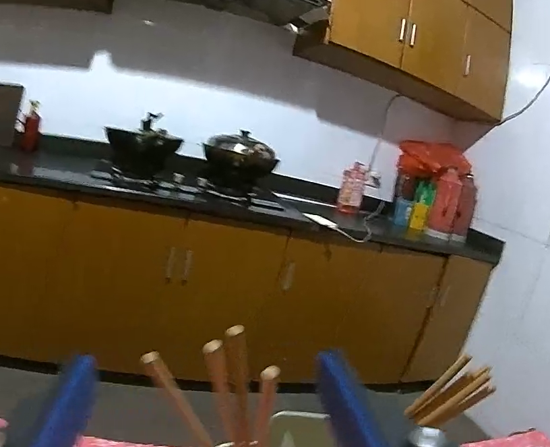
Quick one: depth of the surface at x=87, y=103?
1.66m
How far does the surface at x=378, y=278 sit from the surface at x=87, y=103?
1.47m
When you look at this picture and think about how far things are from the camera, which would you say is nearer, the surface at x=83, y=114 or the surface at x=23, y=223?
the surface at x=23, y=223
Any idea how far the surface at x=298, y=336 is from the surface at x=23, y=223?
1.11m
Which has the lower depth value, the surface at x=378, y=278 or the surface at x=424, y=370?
the surface at x=378, y=278
